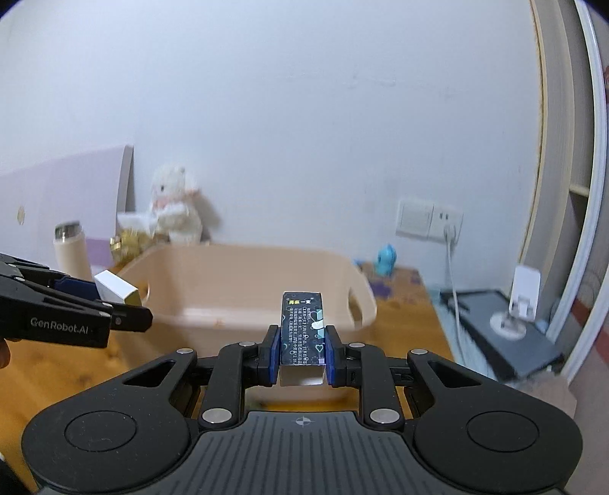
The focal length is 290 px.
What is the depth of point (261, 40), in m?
0.549
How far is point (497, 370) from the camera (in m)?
0.427
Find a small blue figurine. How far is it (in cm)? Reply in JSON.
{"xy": [383, 267], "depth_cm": 64.1}
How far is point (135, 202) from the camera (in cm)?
77.9
